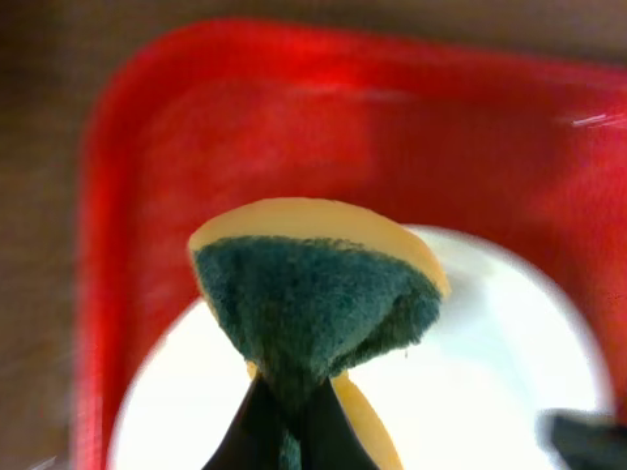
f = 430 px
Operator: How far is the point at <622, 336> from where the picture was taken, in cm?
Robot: 19.4 centimetres
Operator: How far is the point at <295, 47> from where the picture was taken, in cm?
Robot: 14.8 centimetres
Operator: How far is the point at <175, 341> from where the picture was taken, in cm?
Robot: 16.1 centimetres
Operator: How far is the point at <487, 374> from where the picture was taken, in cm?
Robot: 18.3 centimetres
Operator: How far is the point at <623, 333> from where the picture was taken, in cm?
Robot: 19.4 centimetres
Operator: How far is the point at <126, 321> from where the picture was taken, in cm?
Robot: 16.1 centimetres
